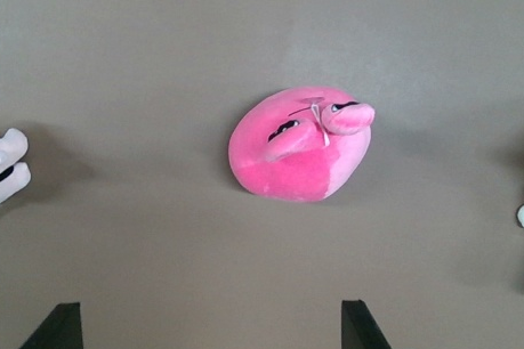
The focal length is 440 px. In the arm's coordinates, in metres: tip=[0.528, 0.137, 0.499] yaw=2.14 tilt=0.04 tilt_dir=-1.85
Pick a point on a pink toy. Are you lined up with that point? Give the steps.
Pink toy: at (300, 143)
Spot straight below the gripper: (239, 166)
Offset right in the image ≈ 0.069 m
Offset up in the image ≈ 0.038 m
Image right, in the arm's axes = (cos(yaw), sin(yaw)) = (cos(2.14), sin(2.14)) = (-0.539, 0.842)
Image up, in the arm's axes = (-sin(yaw), cos(yaw)) = (-0.842, -0.539)
Move = offset right * image right + offset up * image up = 0.069 * (-0.539, 0.842) + 0.038 * (-0.842, -0.539) = (-0.069, 0.038) m
Goal = tip + move = (0.528, 0.137) + (-0.069, 0.038) = (0.459, 0.175) m
Distance to move = sqrt((-0.069)^2 + 0.038^2) = 0.079 m
Lined up (within 0.02 m)? 0.079 >= 0.02, so no
